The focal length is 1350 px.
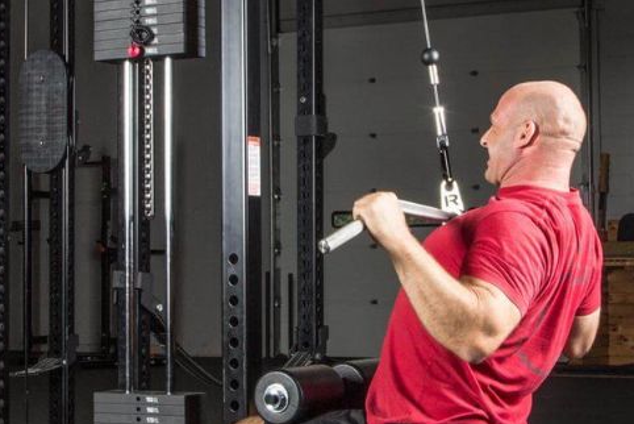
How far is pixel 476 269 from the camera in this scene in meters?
2.55

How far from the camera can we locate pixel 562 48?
11945 mm

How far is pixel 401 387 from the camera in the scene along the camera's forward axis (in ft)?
9.05

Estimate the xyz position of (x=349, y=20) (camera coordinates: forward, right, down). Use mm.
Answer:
(12971, 310, -1846)

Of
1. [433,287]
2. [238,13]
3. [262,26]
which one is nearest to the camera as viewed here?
[433,287]

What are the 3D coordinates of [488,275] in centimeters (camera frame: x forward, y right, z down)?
(254, 32, 12)

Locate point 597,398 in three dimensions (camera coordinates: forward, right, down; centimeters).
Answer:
(926, 191, 127)

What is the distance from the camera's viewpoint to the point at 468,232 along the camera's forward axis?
2658 millimetres

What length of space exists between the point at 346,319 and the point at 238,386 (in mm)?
9655

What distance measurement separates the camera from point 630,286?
36.0ft

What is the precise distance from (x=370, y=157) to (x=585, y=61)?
220cm

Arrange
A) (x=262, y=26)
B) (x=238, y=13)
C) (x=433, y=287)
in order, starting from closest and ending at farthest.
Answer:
(x=433, y=287) → (x=238, y=13) → (x=262, y=26)

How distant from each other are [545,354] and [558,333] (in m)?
0.05

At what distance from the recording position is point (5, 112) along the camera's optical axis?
11.7 feet

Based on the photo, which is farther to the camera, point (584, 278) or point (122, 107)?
point (122, 107)

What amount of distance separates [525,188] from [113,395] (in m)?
1.12

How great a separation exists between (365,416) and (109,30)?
1135 millimetres

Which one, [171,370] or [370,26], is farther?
[370,26]

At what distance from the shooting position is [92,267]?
13617 millimetres

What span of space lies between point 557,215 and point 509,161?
164mm

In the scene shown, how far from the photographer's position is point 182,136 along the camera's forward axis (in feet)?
43.5

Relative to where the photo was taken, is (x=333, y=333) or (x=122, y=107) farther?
(x=333, y=333)

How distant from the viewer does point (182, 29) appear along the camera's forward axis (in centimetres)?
316
